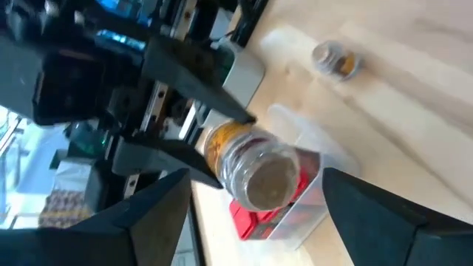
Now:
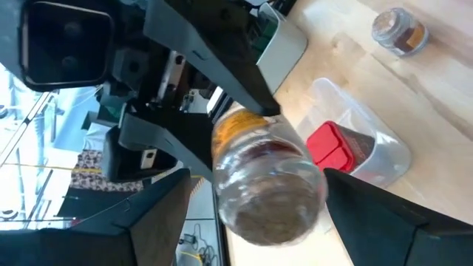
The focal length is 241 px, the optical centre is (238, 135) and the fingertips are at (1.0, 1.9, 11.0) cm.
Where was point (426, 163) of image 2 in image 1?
[370, 173]
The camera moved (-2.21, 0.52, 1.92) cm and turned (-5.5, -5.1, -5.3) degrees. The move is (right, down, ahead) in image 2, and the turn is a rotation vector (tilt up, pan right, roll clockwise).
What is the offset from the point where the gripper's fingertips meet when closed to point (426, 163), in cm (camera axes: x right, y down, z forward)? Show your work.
Same point in image 1: (370, 173)
Lens distortion: small
With the camera's turn undone = (370, 173) rotated by (5.5, 5.1, 5.3) degrees = (394, 164)
Shift in x = 394 - 426 = -32 px
Pixels from centre = 394 - 238 = 156 px
Depth = (focal length * move right - pixels from centre * move ahead) / shift = (241 * (-2.21) - 156 * 1.92) / (-32) = (-532.61 - 299.52) / (-32) = -832.13 / (-32) = 26.0 cm
Right of the camera ≈ 20.6 cm
Down from the camera ≈ 3.1 cm
From the fingertips = (right, down, depth) - fingertips = (20.6, 3.1, 26.0) - (1.0, 1.9, 11.0) = (19.6, 1.2, 15.0) cm
Between the fingers? no
